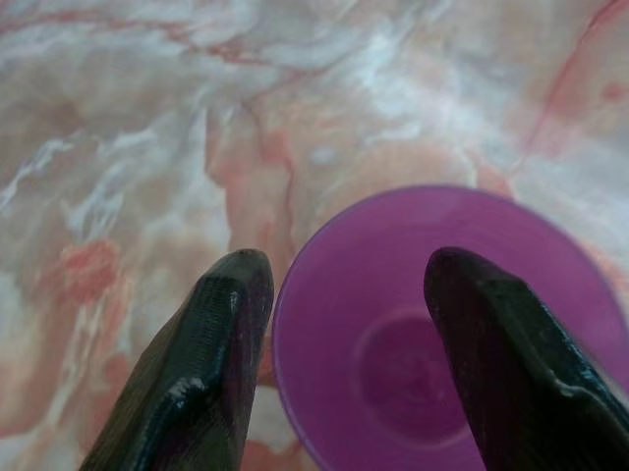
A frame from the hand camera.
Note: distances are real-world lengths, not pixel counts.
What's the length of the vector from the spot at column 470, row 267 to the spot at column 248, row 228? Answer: 0.137 meters.
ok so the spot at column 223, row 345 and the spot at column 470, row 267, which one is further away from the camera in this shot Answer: The spot at column 470, row 267.
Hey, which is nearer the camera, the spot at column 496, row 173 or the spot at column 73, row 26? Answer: The spot at column 496, row 173.
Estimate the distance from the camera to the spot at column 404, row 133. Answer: 0.211 meters.
